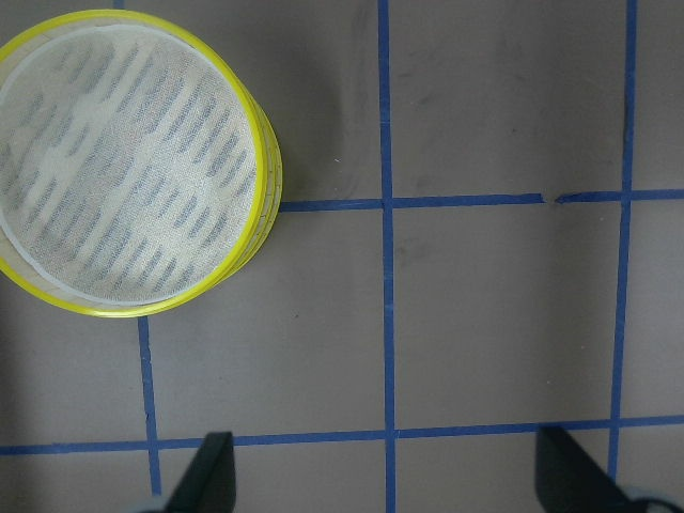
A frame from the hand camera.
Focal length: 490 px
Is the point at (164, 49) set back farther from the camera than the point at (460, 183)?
No
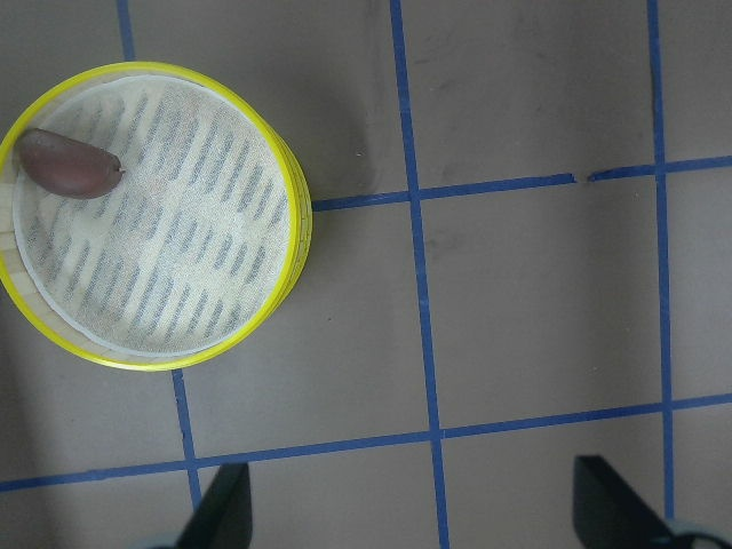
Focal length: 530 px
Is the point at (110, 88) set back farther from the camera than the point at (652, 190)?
No
